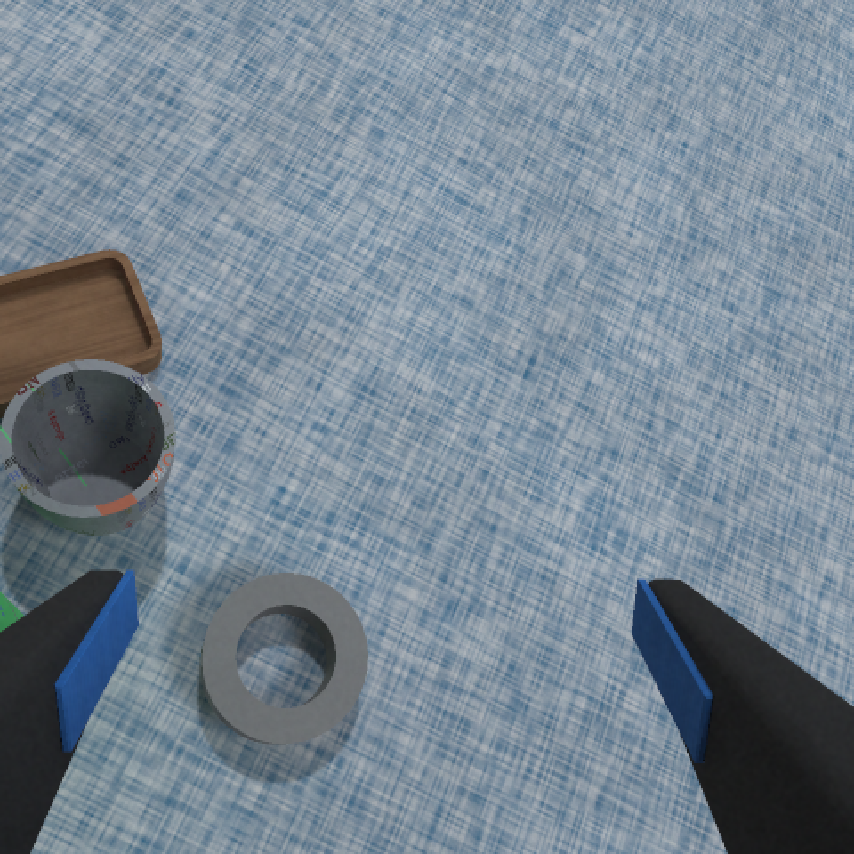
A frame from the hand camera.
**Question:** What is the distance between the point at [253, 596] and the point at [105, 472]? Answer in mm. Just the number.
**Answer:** 69

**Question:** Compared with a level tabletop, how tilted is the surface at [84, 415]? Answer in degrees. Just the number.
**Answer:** 80

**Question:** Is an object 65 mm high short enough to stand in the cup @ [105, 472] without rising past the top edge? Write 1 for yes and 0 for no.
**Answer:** 0

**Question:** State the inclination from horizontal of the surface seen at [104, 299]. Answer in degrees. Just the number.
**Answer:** 0

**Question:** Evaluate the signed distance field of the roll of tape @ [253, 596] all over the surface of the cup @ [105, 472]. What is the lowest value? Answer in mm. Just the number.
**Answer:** 38

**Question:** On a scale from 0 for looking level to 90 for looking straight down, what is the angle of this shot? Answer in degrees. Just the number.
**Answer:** 64

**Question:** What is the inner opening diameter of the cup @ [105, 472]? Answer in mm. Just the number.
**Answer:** 43

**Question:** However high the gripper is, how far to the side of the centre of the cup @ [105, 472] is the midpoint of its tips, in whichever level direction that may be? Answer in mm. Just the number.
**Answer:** 91

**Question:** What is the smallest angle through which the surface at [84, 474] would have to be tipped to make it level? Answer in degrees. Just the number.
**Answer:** 0

